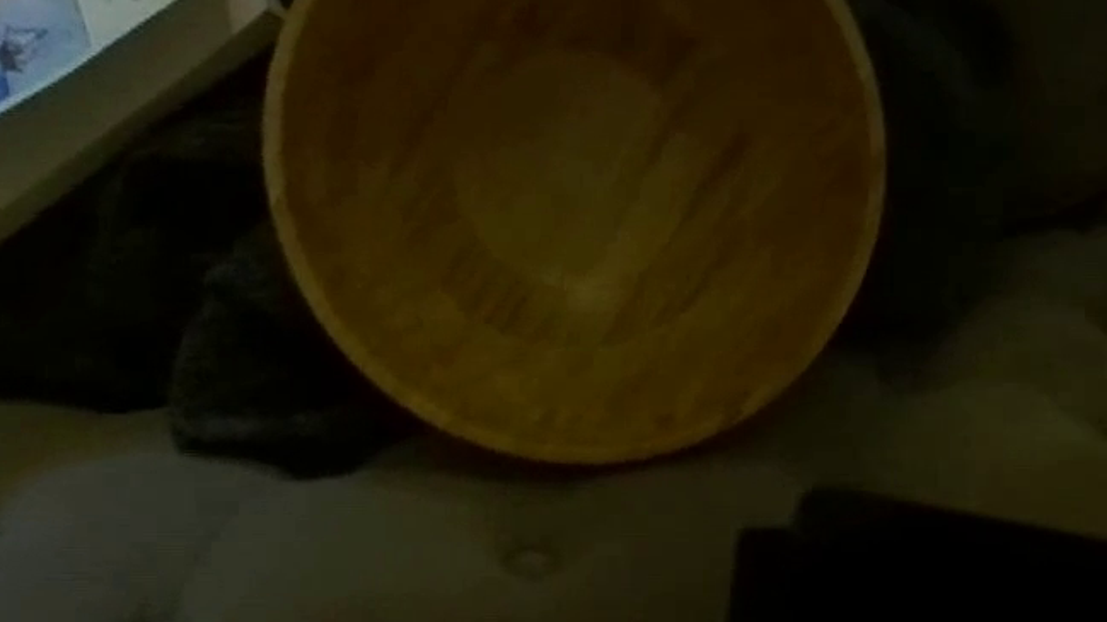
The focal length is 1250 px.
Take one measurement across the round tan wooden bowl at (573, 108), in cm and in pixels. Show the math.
Real size: about 27.4 cm
Edges: (265, 149), (882, 149)
Size in pixels = 882 - 265 = 617 px
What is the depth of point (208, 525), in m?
0.563
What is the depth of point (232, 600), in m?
0.515
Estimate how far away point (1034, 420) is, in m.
0.660
